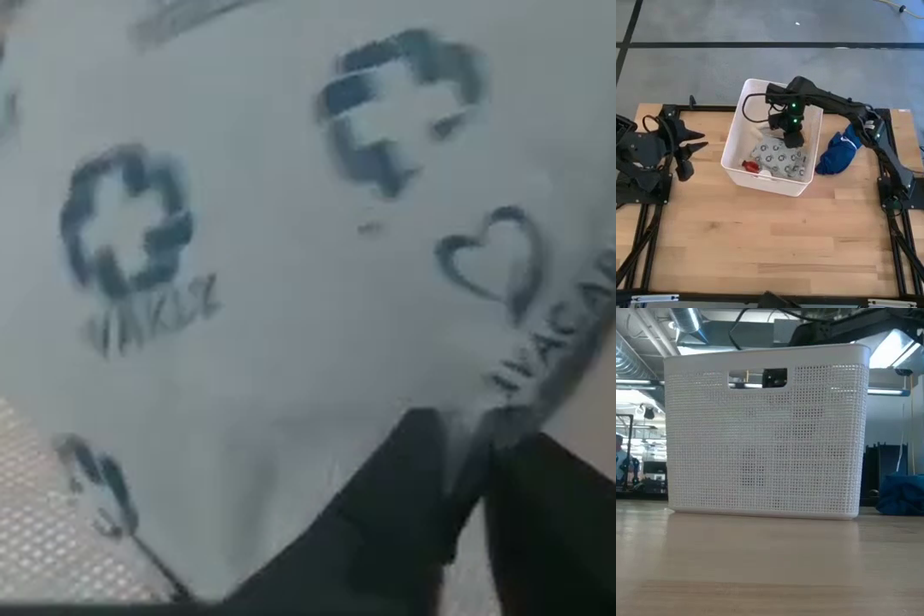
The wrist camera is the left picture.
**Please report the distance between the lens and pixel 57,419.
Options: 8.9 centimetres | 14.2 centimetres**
14.2 centimetres

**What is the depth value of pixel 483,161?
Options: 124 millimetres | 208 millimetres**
124 millimetres

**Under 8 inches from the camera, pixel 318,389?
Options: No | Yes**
Yes

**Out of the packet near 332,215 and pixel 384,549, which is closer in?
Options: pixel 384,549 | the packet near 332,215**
pixel 384,549

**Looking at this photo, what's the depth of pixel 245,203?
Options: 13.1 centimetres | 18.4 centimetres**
13.1 centimetres

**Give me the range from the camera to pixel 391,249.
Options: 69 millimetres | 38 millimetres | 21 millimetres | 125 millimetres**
125 millimetres

